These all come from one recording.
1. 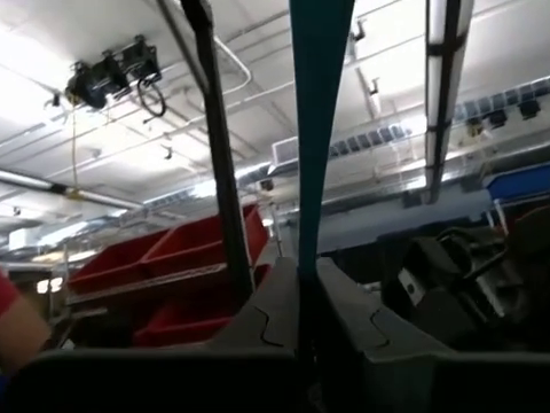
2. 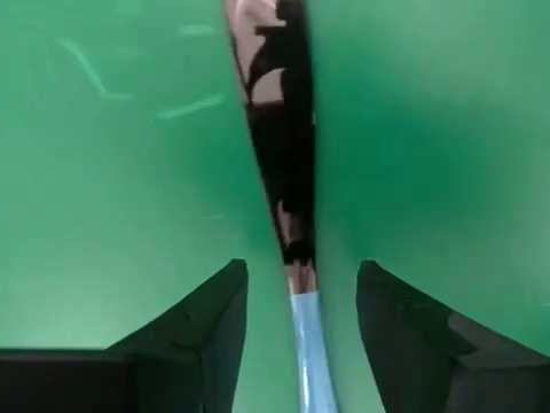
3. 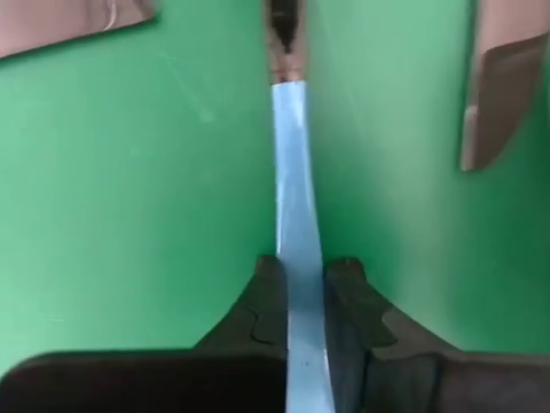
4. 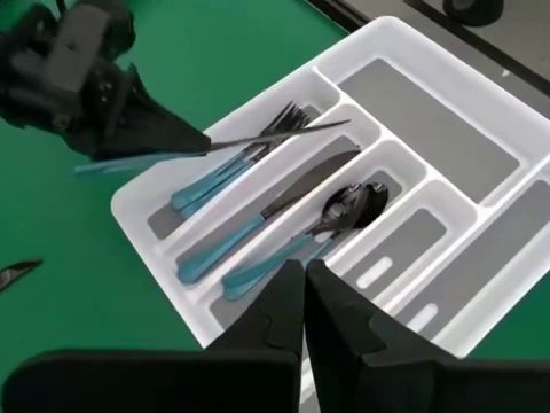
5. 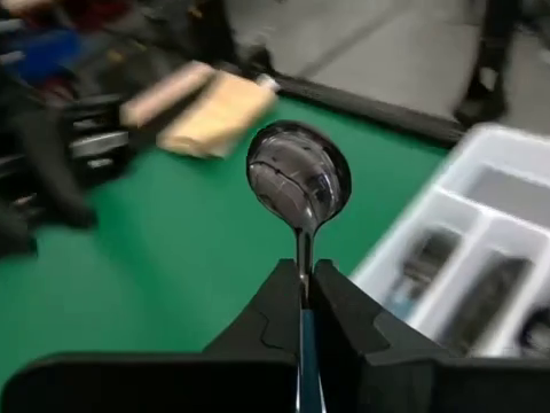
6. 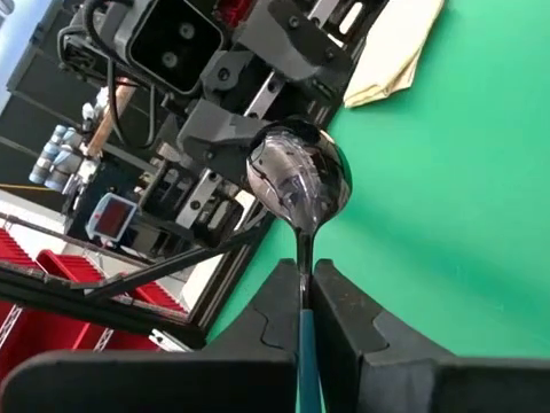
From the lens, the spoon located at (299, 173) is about 0.11 m away.
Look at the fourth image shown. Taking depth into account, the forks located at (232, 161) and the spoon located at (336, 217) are 0.13 m apart.
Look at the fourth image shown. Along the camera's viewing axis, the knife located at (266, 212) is 0.39 m out.
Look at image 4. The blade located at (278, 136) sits 0.39 m from the camera.
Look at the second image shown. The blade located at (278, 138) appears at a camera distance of 0.10 m.
